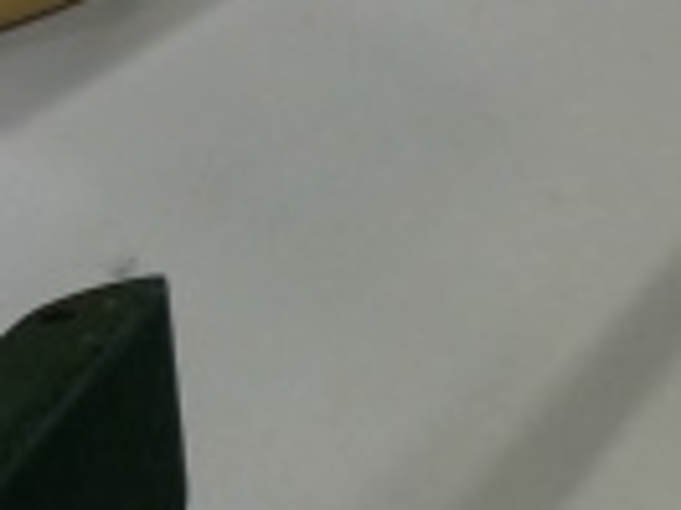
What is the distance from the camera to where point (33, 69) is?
0.25 meters

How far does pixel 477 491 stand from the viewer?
0.19 metres

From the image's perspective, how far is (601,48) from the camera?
27.5cm

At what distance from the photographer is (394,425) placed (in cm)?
20.2

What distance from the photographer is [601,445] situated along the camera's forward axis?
201 millimetres

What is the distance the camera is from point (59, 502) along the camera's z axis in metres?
0.08

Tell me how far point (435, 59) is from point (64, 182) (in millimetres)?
90

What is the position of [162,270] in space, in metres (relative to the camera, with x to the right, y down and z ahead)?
(-0.033, 0.003, 0.221)

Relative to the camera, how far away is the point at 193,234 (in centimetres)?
22.7

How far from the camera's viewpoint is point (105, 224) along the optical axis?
0.23 metres

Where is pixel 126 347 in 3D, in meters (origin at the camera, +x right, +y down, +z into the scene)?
(-0.016, 0.007, 0.090)

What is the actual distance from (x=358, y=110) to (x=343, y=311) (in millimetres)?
56

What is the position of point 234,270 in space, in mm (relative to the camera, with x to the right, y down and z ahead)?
(-19, 3, 222)

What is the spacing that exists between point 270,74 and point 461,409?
96 mm

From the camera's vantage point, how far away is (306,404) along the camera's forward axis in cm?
20.4

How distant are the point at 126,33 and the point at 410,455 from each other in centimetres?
12.4
